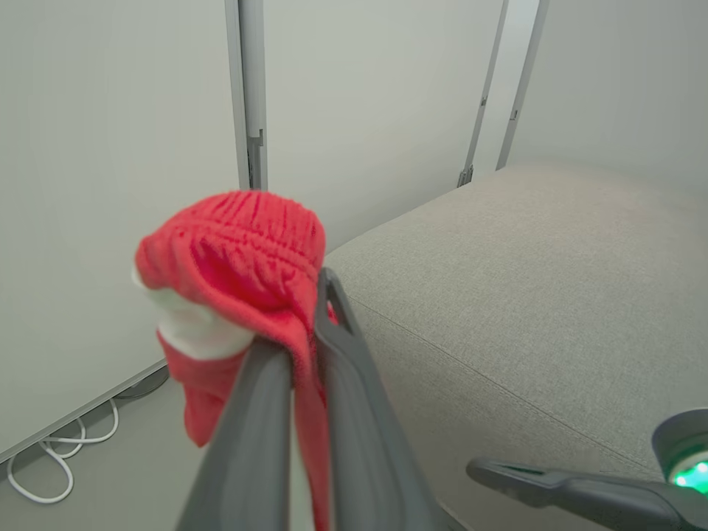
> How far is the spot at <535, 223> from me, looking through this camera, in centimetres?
About 69.3 cm from the camera.
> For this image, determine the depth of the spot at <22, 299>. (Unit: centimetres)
About 46.1 cm from the camera.
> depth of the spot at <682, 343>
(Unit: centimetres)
It's about 45.3 cm away.
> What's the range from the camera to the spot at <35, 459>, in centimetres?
Looks like 58.0 cm.
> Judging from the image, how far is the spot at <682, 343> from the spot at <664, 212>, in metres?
Roughly 0.514 m.
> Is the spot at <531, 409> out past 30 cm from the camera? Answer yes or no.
yes
